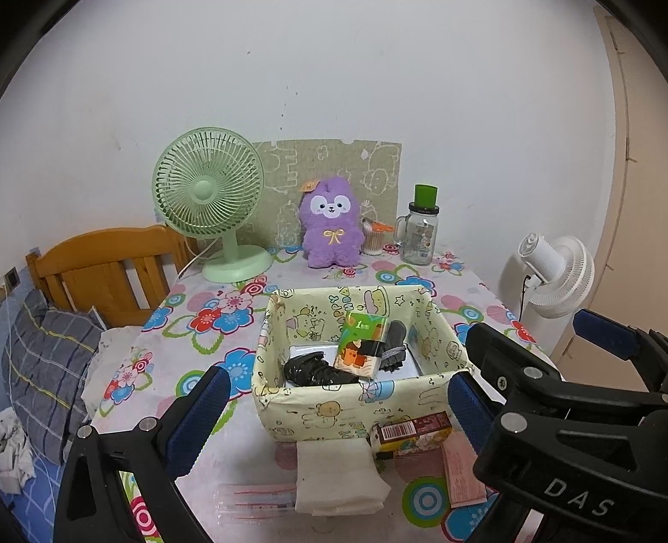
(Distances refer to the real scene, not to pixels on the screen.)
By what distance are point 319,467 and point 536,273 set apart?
2.642 ft

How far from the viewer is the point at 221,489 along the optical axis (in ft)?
0.564

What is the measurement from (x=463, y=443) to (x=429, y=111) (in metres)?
0.716

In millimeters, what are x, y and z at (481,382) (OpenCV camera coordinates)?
(200, 147, 292)

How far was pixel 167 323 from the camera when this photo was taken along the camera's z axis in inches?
15.87

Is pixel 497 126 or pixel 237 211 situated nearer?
pixel 237 211

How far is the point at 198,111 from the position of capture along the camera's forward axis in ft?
1.683

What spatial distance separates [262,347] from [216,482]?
15.5 centimetres

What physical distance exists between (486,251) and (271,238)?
0.679 m

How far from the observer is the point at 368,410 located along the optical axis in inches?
7.85

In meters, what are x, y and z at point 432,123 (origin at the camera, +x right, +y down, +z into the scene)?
(0.257, -0.401, 0.585)

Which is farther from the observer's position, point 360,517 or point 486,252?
point 486,252

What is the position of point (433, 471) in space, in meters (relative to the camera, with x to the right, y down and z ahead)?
(0.100, 0.198, 0.193)

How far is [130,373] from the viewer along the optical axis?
0.289 m

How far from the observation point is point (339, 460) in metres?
0.189

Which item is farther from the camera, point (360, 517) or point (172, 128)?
point (172, 128)

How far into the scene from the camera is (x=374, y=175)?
64.4cm

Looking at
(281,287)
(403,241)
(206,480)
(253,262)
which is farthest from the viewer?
(403,241)

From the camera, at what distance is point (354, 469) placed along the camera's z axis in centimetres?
17.6

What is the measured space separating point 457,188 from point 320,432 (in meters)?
0.707

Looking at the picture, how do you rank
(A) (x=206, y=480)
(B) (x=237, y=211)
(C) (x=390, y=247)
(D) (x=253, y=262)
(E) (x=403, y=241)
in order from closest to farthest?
(A) (x=206, y=480), (B) (x=237, y=211), (D) (x=253, y=262), (E) (x=403, y=241), (C) (x=390, y=247)

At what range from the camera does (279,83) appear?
0.512 meters

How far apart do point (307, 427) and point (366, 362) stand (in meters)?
0.100
